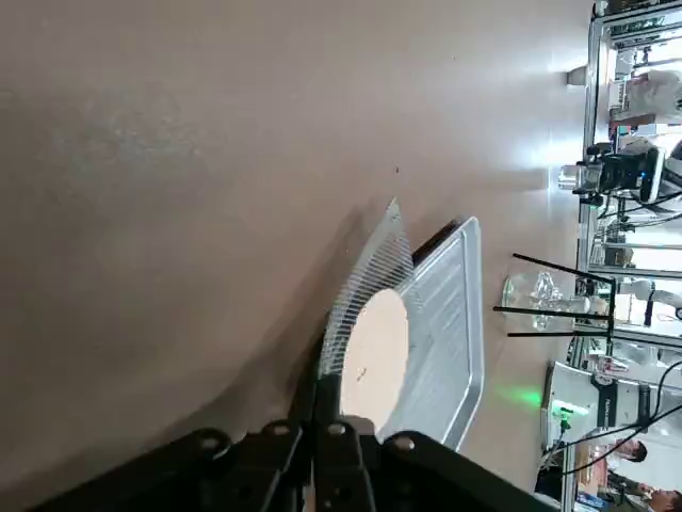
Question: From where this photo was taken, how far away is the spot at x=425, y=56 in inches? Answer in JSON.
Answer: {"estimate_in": 11}

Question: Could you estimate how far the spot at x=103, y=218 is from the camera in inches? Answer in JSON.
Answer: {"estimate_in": 4}

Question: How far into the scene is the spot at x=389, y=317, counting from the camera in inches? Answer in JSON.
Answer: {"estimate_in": 10}

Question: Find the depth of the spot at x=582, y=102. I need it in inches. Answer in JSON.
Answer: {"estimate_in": 51}

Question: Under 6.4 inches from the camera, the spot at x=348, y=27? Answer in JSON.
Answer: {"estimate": false}

